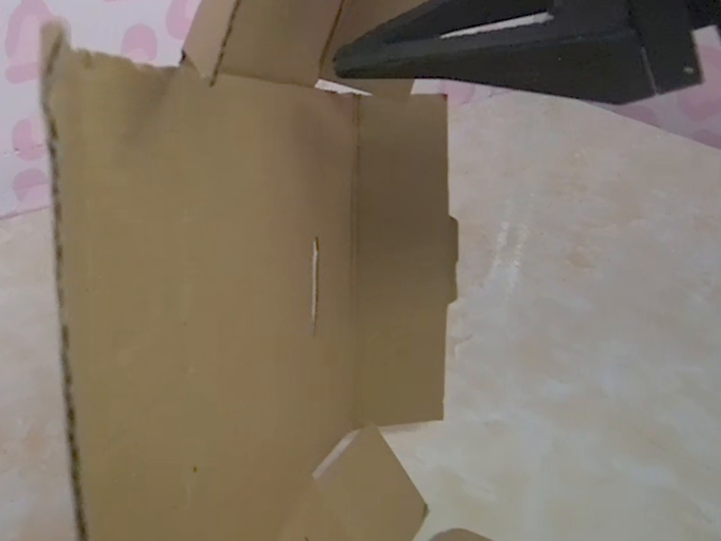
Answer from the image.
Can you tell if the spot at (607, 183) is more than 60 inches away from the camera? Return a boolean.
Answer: false
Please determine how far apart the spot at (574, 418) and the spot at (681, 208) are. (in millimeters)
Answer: 271 millimeters
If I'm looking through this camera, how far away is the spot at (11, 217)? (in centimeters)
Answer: 59.0 centimeters
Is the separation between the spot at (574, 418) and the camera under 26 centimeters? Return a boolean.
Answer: false
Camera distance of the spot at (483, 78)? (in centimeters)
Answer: 22.2 centimeters
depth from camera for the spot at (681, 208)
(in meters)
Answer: 0.675 meters
